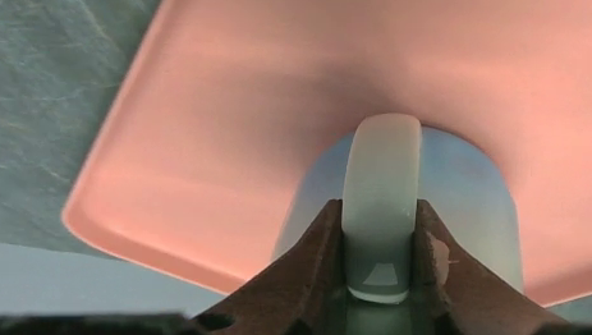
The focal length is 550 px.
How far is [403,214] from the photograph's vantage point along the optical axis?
123 mm

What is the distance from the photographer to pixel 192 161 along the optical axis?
0.817 feet

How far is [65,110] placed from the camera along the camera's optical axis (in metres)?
0.241

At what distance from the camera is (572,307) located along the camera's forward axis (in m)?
0.299

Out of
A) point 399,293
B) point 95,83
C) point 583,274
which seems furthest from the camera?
point 583,274

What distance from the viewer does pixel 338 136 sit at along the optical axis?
209mm

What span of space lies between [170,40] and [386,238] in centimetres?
10.3

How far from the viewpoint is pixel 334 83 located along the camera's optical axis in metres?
0.184

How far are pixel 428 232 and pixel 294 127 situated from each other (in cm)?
10.6

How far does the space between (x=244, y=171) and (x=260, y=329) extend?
0.178 m

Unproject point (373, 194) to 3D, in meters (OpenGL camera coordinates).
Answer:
(0.018, -0.006, -0.126)

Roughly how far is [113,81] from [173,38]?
4.3 centimetres

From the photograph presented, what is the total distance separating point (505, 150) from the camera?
192mm

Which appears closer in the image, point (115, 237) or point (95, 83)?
point (95, 83)

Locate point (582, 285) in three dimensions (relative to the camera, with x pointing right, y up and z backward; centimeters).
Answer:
(13.6, -5.7, -24.7)

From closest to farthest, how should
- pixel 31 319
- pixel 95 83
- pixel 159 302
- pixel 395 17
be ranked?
pixel 31 319, pixel 395 17, pixel 95 83, pixel 159 302

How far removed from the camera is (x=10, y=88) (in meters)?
0.237

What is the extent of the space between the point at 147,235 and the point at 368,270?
0.740 feet

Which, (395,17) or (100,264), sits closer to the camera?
(395,17)

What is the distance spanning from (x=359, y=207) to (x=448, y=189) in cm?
5.3

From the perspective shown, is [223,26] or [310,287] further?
[223,26]

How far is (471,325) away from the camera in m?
0.067

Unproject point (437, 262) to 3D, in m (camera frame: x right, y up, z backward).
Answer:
(0.025, -0.017, -0.095)
